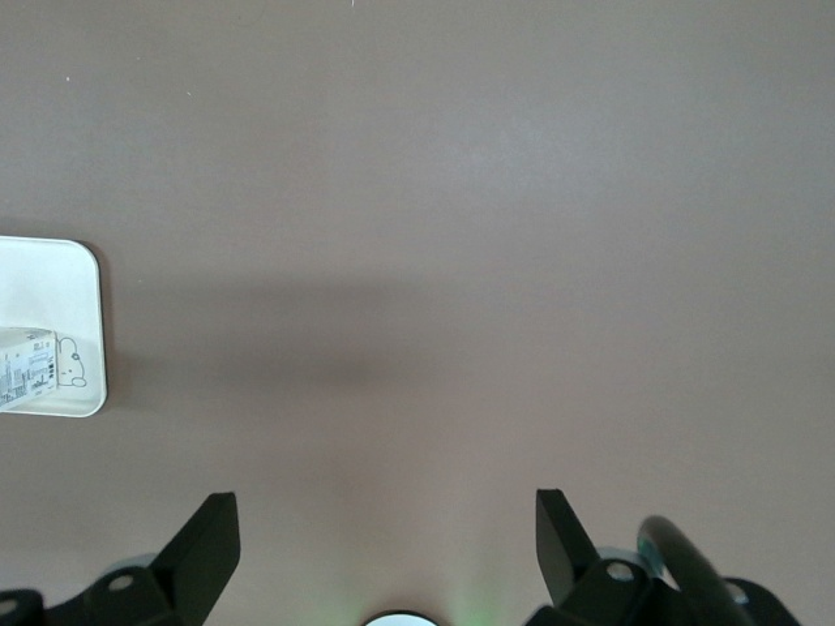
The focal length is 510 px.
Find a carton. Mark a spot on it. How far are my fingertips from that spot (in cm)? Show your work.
Where the fingertips would meet: at (387, 498), depth ~ 16.4 cm
Carton: at (30, 371), depth ~ 57.2 cm
Ahead = object depth - fingertip depth = 57.2 - 16.4 = 40.8 cm
Right of the fingertips ~ -43.6 cm
Down from the fingertips ~ 0.4 cm
Distance = sqrt(ahead**2 + right**2 + down**2) = sqrt(40.8**2 + (-43.6)**2 + 0.4**2) = 59.7 cm
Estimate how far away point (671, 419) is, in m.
0.61
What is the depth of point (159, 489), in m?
0.65
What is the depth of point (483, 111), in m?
0.54
